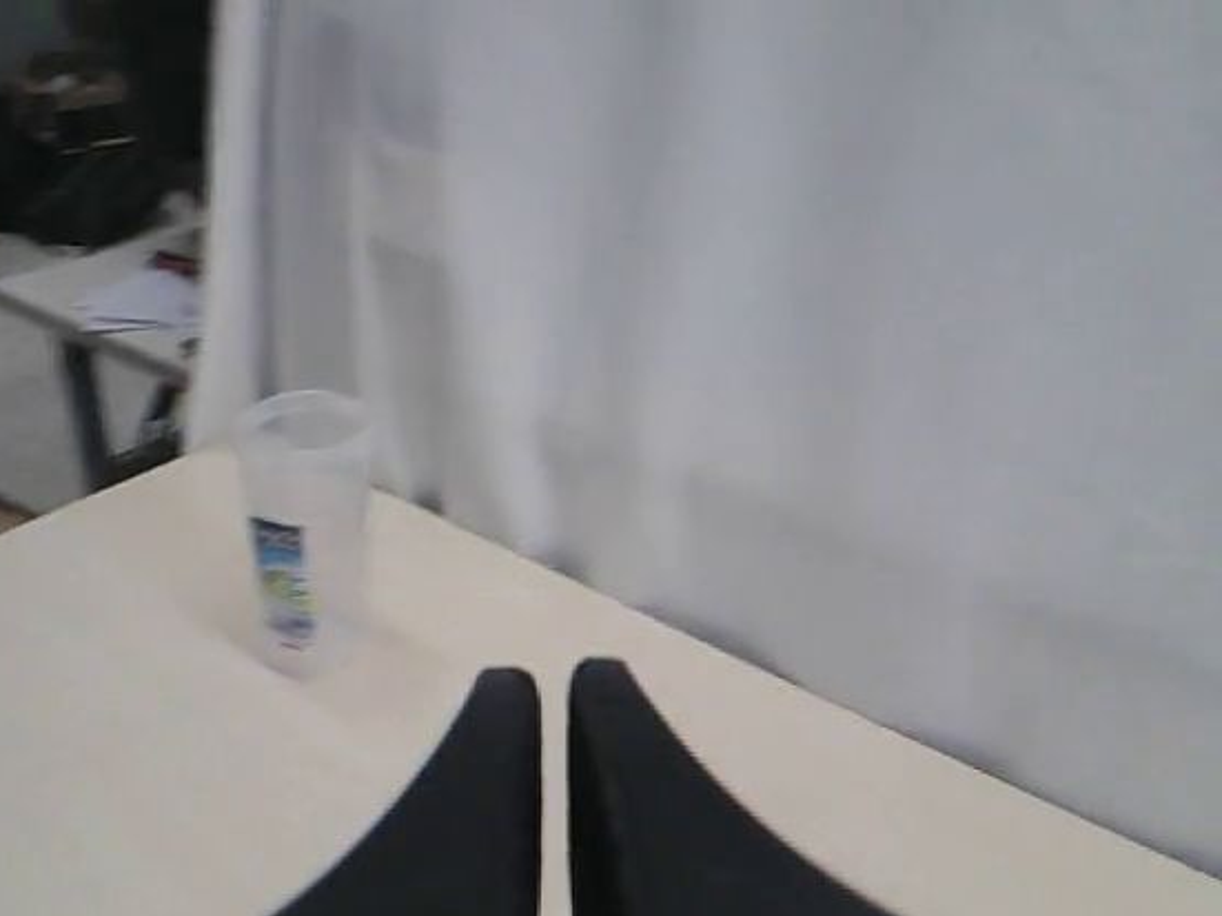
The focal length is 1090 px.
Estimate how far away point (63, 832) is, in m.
0.601
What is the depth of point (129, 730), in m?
0.673
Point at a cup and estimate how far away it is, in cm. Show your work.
Position in the image: (302, 442)
Opposite edges: (302, 391), (302, 675)
Span in pixels = 675 − 391 = 284 px
Physical span ≈ 18.5 cm
Distance = focal length × physical span ÷ span in pixels = 1090 × 18.5 ÷ 284 = 71.0 cm
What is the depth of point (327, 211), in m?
0.841
